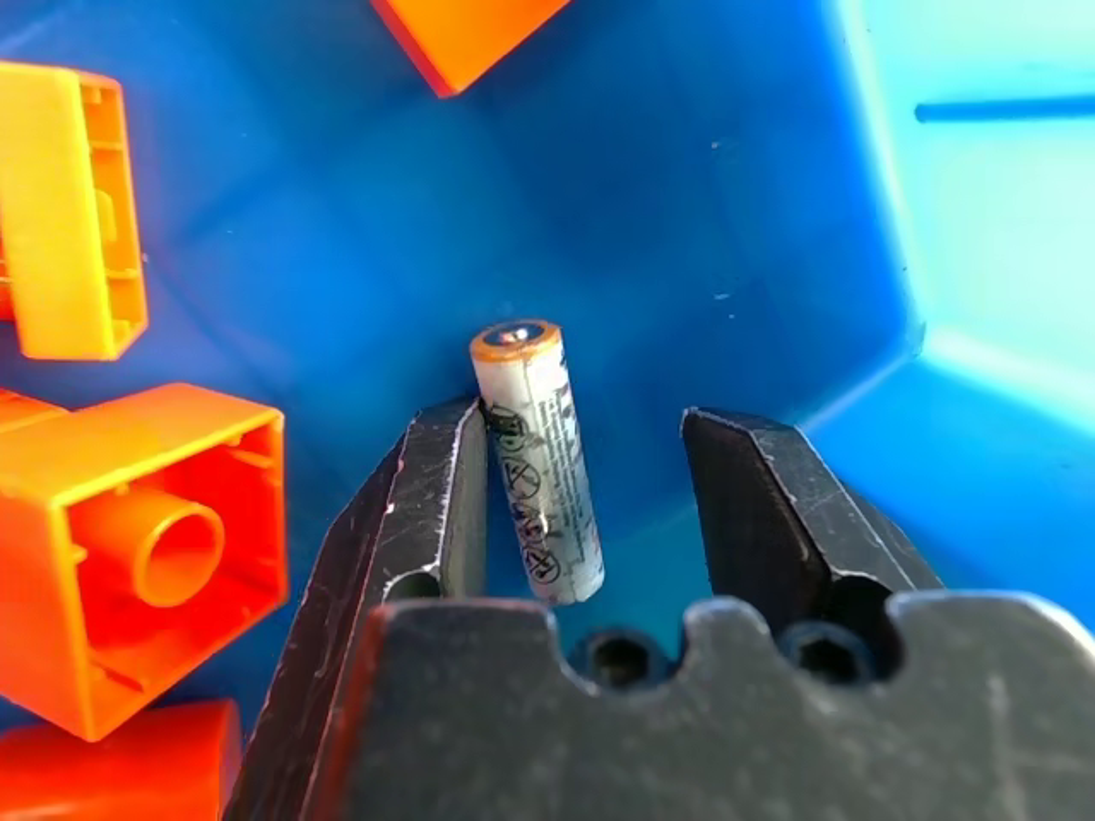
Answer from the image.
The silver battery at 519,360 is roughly 13 mm across.
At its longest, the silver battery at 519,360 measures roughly 50 mm.
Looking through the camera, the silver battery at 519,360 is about 101 mm away.
